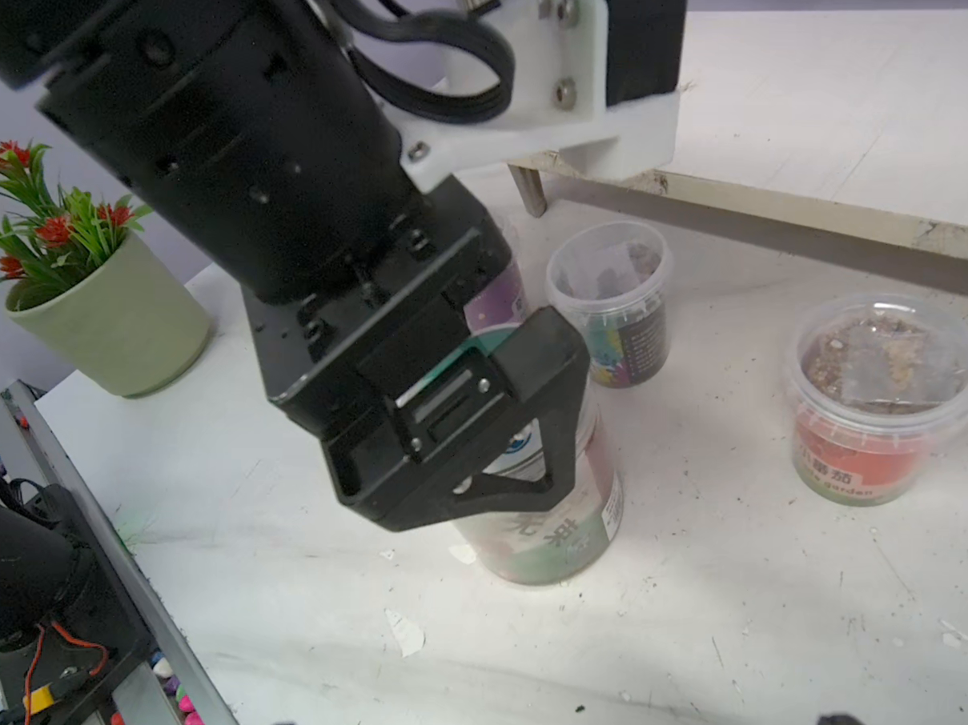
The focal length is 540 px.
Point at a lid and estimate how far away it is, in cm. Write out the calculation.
Position in the image: (609, 264)
Edges: (547, 284), (669, 250)
Apparent size = √((669 - 547)² + (284 - 250)²) = 127 px
Actual size ≈ 6.7 cm
Depth = focal length × actual size / apparent size = 540 × 6.7 / 127 = 28.5 cm
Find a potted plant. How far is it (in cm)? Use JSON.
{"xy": [97, 298], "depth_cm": 39.0}
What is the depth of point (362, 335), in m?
0.122
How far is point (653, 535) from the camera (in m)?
0.263
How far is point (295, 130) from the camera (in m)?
0.113
